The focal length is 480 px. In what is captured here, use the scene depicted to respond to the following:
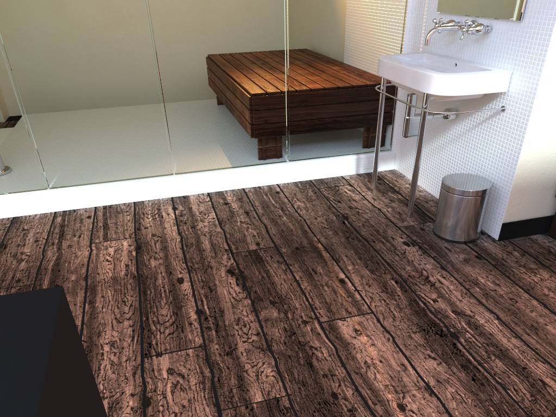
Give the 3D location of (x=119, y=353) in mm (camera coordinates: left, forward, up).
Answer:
(548, 1665, -434)

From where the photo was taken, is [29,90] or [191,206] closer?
[29,90]

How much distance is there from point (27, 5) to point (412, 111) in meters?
1.86

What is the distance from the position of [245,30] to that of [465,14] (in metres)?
1.07

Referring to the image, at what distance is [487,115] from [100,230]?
196 centimetres

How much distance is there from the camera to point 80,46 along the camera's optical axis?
7.64ft

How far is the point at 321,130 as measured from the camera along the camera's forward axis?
2.89m

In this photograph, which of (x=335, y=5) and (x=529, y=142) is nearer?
(x=529, y=142)

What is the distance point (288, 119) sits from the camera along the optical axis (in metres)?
2.83

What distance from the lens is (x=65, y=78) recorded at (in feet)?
7.79

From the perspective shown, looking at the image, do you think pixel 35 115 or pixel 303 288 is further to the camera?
pixel 35 115

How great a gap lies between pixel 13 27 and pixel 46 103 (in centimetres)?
36

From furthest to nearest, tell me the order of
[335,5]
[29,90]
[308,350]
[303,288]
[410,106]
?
[335,5] → [29,90] → [410,106] → [303,288] → [308,350]

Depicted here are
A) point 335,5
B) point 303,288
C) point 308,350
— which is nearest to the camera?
point 308,350

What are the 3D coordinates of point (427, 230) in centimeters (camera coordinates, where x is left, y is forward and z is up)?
(-74, 239, -1)

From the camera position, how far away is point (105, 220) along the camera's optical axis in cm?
256

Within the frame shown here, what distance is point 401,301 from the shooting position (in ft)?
6.19

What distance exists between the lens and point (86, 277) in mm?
2082

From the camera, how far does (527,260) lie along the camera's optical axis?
6.96ft

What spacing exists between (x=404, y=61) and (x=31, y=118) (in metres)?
1.92

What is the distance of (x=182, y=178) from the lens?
2.77 meters

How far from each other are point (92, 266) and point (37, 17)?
119 cm

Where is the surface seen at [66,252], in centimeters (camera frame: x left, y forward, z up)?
(100, 227, -12)
